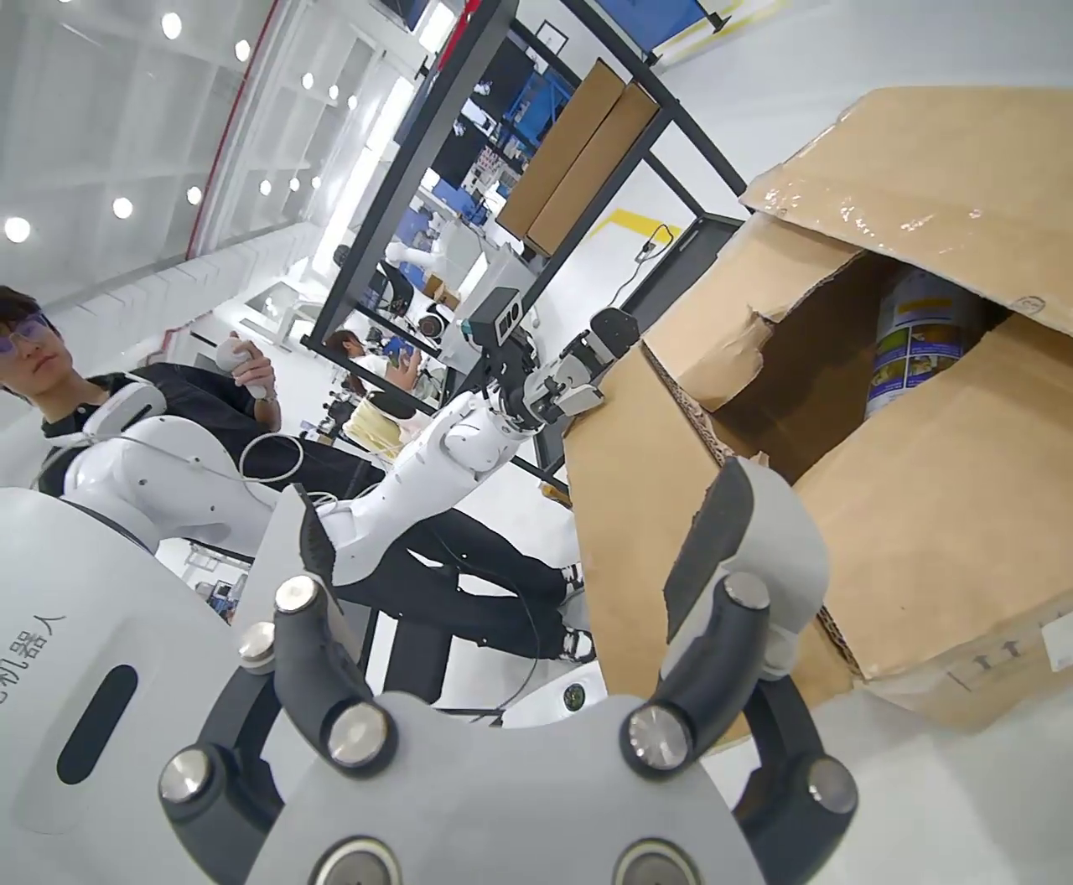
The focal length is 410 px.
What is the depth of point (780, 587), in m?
0.071
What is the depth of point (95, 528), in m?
0.276
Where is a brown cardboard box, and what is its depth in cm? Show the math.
Location: (598, 93)
Opposite edges: (506, 229), (612, 71)
Span in the image = √((612 - 506)² + (229 - 71)²) = 190 px
Physical span ≈ 31.2 cm
Distance = focal length · physical span / span in the image = 410 · 31.2 / 190 = 67.3 cm
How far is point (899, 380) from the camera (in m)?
0.242
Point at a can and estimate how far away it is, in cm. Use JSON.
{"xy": [929, 321], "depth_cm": 24.5}
